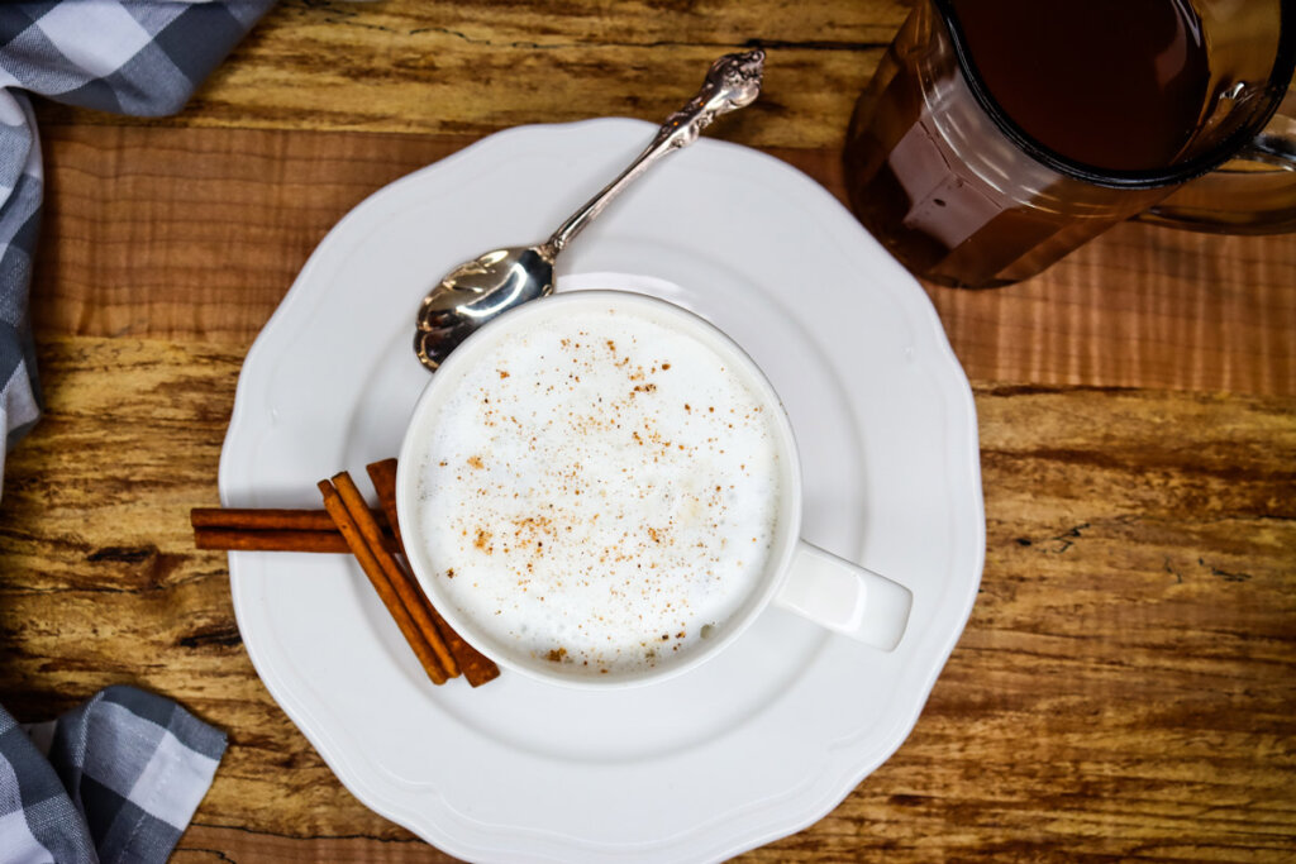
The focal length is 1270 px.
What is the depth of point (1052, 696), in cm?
33.7
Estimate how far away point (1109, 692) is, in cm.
33.8
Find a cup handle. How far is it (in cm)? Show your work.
Position in the image: (846, 597)
Opposite edges: (791, 572), (906, 625)
Apparent size = sqrt((906 - 791)^2 + (625 - 572)^2) = 127 px
Actual size: about 2.8 cm
Depth = focal length * actual size / apparent size = 1270 * 2.8 / 127 = 28.0 cm
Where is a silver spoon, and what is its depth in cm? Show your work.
Position in the image: (535, 263)
Opposite edges: (417, 352), (763, 58)
Apparent size = sqrt((763 - 417)^2 + (352 - 58)^2) = 454 px
Actual size: about 11.0 cm
Depth = focal length * actual size / apparent size = 1270 * 11.0 / 454 = 30.8 cm
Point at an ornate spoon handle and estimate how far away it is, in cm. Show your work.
Position in the image: (676, 133)
Opposite edges: (543, 253), (763, 53)
Apparent size = sqrt((763 - 543)^2 + (253 - 53)^2) = 297 px
Actual size: about 7.3 cm
Depth = focal length * actual size / apparent size = 1270 * 7.3 / 297 = 31.2 cm
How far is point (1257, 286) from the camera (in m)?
0.342
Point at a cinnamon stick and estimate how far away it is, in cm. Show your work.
Position in the image: (454, 643)
Opposite edges: (372, 464), (481, 685)
Apparent size = sqrt((481 - 372)^2 + (685 - 464)^2) = 246 px
Actual size: about 5.9 cm
Depth = focal length * actual size / apparent size = 1270 * 5.9 / 246 = 30.5 cm
